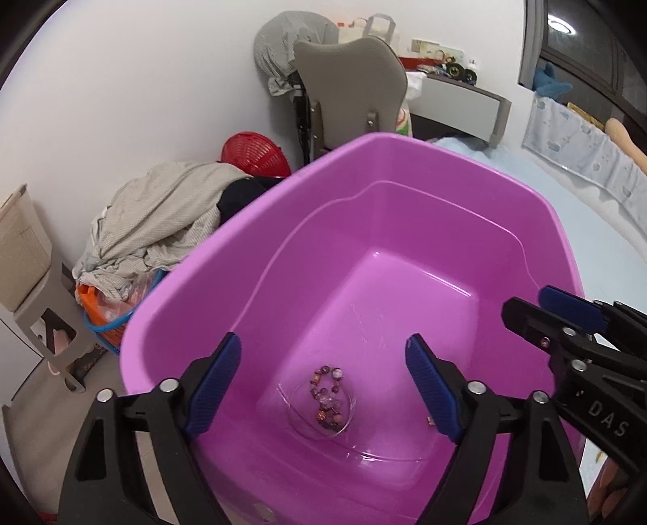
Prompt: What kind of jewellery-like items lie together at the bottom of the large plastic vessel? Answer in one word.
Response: Beads

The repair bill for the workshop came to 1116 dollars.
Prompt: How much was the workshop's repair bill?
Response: The repair bill was 1116 dollars.

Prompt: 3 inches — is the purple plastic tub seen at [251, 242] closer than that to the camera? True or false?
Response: false

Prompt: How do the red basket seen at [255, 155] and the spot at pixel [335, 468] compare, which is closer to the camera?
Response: the spot at pixel [335, 468]

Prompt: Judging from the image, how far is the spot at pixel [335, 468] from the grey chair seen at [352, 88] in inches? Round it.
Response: 36 inches

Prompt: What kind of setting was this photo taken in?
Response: A cluttered indoor room

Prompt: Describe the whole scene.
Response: Black gripper arms with blue pads reach over a large purple plastic tub that holds a small bunch of beads on a clear strand. Behind it are a grey chair back, a red basket and a pile of light-coloured cloth against a white wall. A window is at the upper right.

